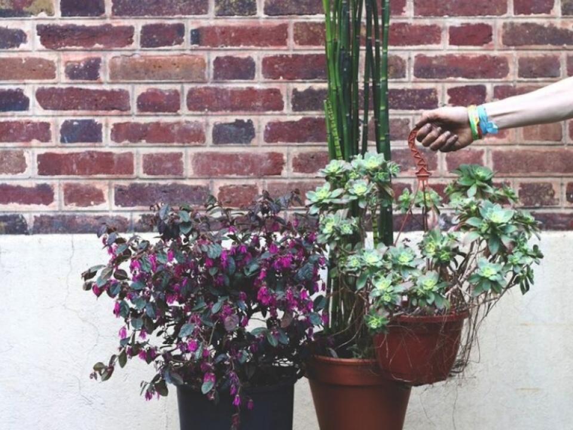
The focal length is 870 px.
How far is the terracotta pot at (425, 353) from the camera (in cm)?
227.0
